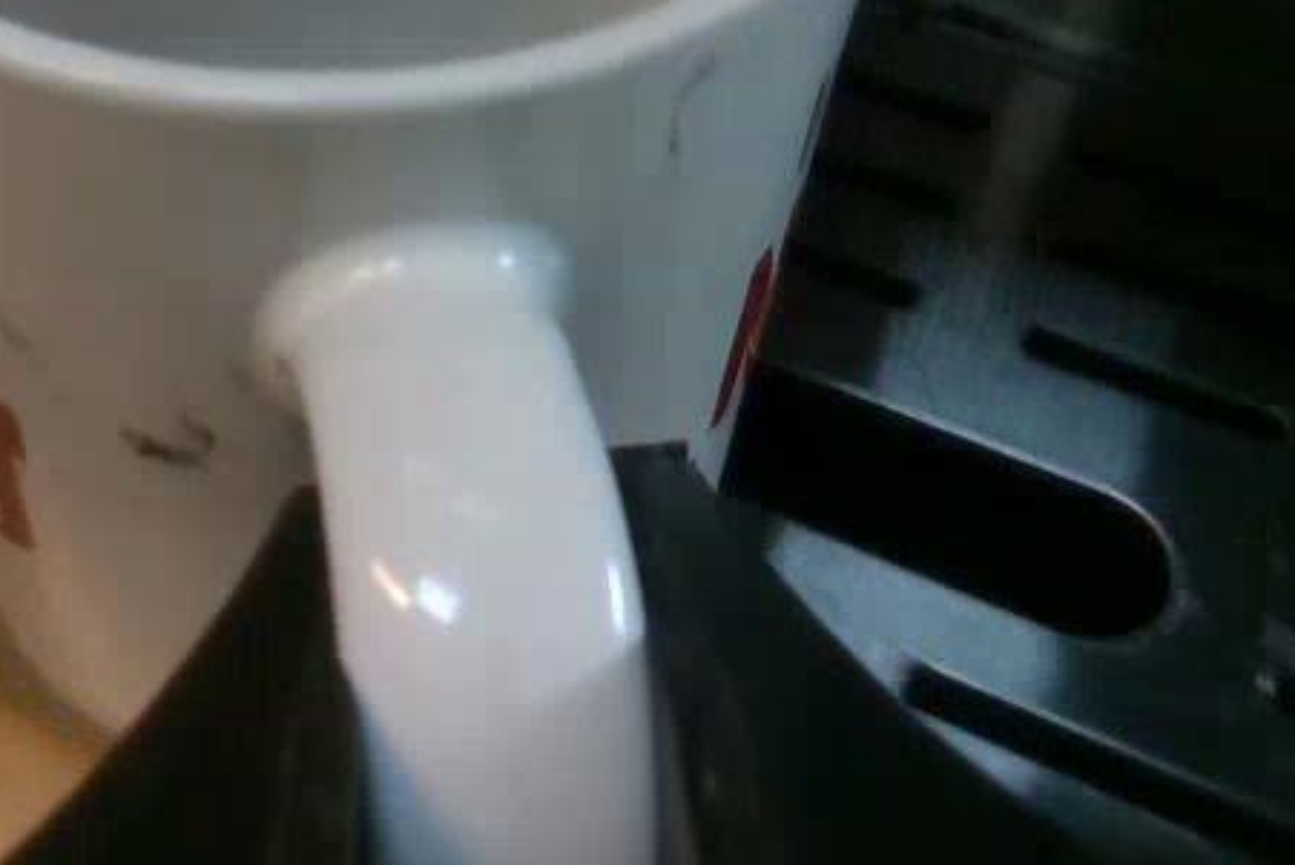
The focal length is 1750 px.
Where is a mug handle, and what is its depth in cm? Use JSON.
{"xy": [486, 599], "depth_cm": 9.1}
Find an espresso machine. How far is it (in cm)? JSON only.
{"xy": [1035, 527], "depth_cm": 20.8}
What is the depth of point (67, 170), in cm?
10.9
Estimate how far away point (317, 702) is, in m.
0.083
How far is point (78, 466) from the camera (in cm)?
13.6
